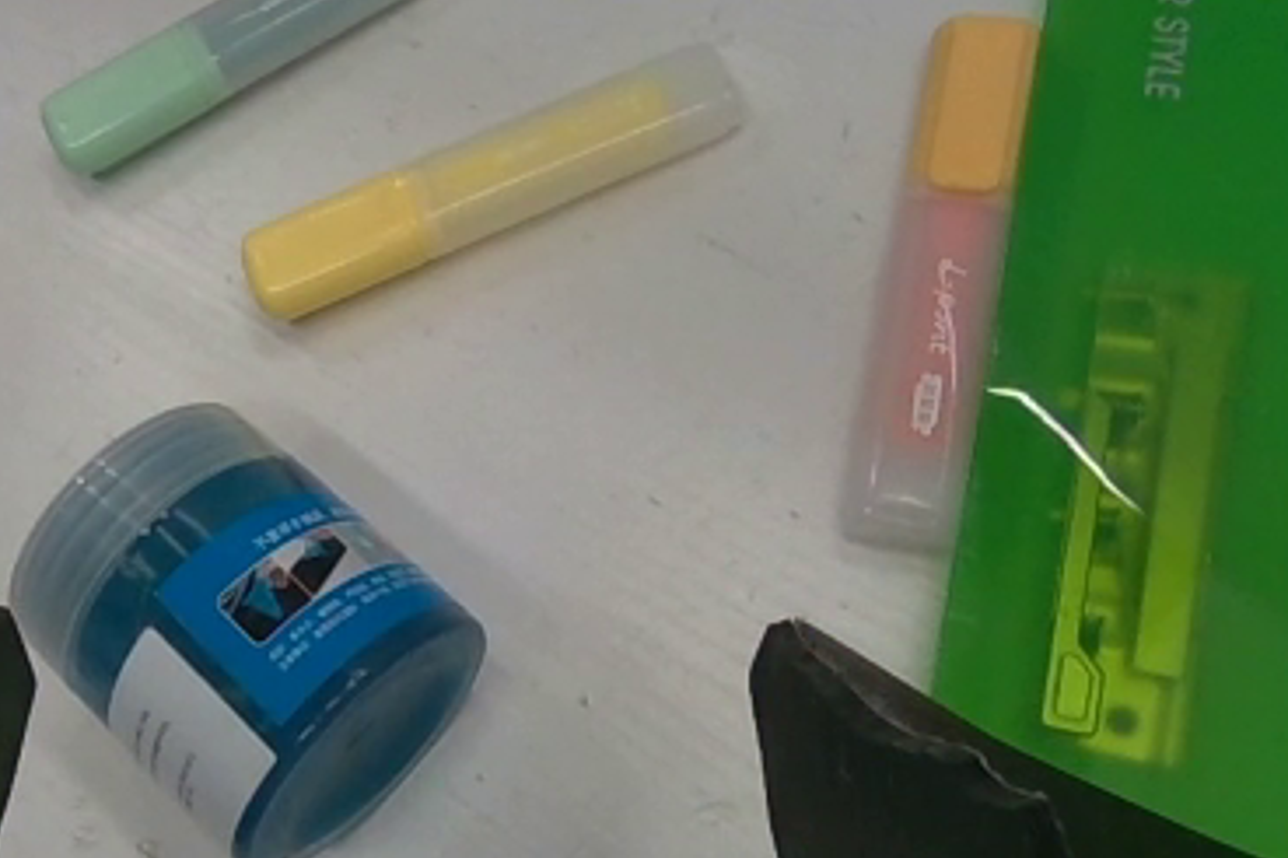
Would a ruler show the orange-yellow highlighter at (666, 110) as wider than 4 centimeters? no
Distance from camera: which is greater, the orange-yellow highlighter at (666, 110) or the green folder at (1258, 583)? The orange-yellow highlighter is the more distant one.
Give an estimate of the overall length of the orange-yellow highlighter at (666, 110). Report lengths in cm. About 11.6 centimeters, I think.
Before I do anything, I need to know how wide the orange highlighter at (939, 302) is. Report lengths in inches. It's about 0.8 inches across.
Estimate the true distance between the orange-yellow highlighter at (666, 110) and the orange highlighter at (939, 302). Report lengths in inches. Around 2.9 inches.
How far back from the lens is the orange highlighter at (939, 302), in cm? Estimated at 27.9 centimeters.
